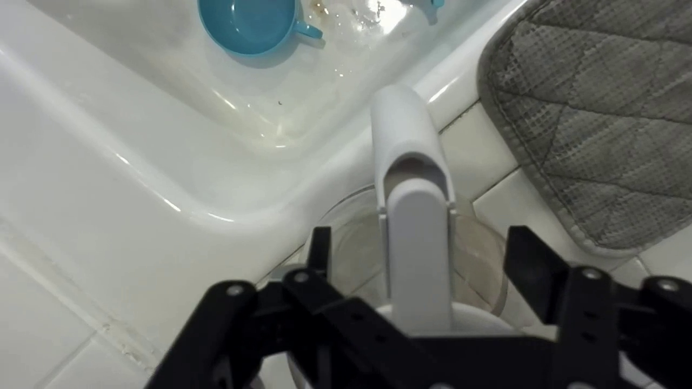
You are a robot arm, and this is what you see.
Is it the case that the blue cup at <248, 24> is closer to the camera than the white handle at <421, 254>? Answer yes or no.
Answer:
No.
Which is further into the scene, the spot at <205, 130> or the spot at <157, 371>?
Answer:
The spot at <205, 130> is deeper.
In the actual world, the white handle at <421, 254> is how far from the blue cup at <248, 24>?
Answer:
roughly 14.8 inches
